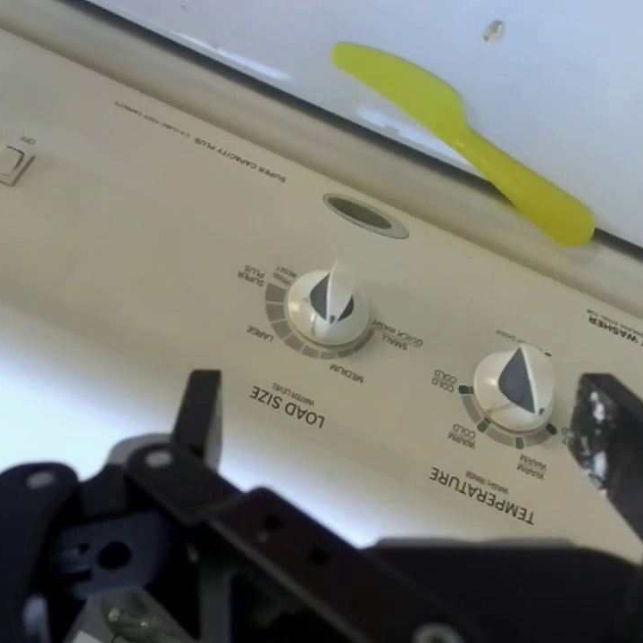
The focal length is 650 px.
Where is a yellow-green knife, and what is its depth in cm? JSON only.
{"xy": [463, 135], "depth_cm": 35.2}
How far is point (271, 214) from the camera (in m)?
0.33
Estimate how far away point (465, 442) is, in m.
0.30
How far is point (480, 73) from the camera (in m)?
0.34
